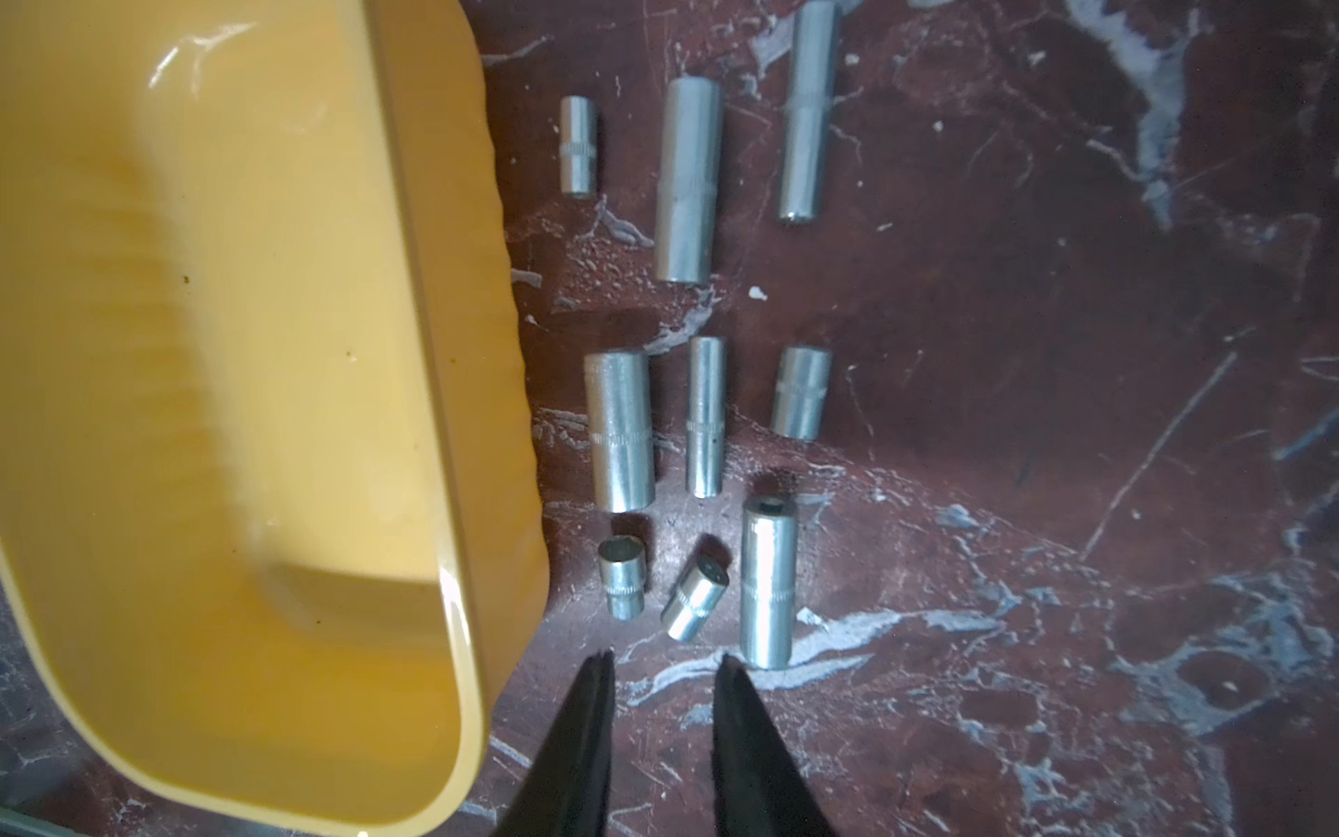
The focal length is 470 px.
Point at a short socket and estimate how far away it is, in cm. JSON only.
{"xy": [616, 370], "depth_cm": 13.9}
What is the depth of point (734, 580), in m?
0.16
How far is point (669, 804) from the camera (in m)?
0.19
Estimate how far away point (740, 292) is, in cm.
14.4
